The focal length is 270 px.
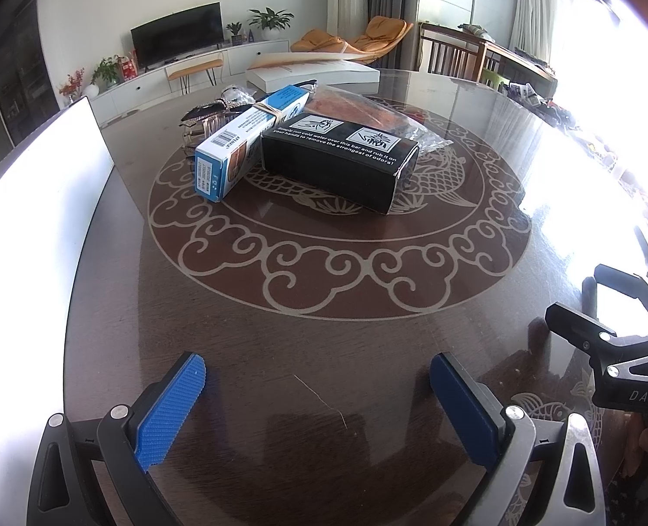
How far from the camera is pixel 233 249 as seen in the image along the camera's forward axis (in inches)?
6.00

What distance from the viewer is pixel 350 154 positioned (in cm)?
15.6

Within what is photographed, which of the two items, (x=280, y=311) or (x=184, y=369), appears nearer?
(x=184, y=369)

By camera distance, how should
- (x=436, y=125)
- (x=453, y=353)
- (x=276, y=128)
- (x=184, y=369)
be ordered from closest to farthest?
(x=184, y=369) < (x=453, y=353) < (x=276, y=128) < (x=436, y=125)

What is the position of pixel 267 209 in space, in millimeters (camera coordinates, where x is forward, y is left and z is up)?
(173, 38, 36)

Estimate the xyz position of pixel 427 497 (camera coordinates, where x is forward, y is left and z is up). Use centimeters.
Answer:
(7.5, -4.6, -9.8)

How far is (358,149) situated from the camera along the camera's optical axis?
0.159m

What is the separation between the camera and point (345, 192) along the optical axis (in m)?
0.175

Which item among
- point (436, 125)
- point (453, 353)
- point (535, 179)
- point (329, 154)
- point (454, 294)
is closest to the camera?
point (453, 353)

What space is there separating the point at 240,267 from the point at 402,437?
11.9 cm

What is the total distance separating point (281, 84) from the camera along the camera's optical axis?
33.8 cm

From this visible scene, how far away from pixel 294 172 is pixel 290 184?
0.010m

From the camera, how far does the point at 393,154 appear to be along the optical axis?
0.158 metres

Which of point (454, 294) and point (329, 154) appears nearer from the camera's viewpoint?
point (454, 294)

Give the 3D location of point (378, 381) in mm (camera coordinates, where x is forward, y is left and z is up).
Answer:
(109, -24, -52)

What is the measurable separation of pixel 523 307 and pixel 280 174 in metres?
0.193

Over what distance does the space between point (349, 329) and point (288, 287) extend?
0.038 metres

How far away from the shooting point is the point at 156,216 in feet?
0.564

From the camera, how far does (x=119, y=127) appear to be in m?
0.326

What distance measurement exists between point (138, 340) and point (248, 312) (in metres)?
0.065

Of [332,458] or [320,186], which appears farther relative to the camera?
[320,186]

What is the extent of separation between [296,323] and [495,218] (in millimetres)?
171

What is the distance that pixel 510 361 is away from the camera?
0.112 meters
